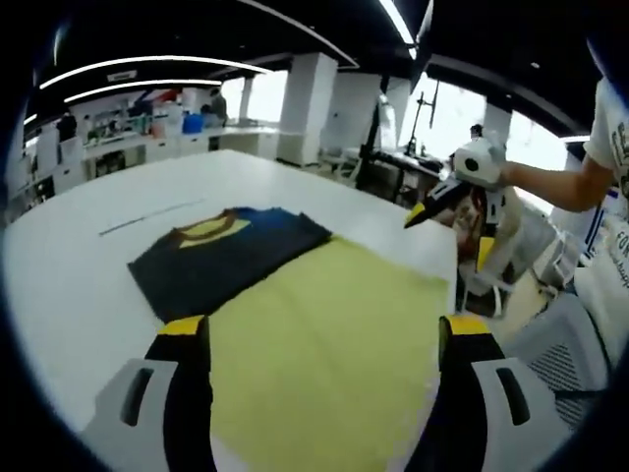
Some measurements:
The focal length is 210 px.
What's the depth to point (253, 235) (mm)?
About 345 mm.
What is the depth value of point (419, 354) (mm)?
About 195 mm.
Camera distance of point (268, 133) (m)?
About 2.805 m.
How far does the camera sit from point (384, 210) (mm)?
About 591 mm.
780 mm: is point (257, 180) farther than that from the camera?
No.
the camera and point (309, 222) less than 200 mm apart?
No.
